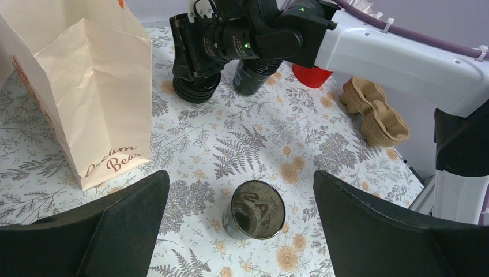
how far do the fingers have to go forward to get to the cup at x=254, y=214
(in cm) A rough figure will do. ~11 cm
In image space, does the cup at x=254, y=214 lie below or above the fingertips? below
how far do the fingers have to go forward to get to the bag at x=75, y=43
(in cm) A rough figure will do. ~11 cm
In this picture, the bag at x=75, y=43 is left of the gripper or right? left
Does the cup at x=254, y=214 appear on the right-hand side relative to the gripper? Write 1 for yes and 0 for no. 1
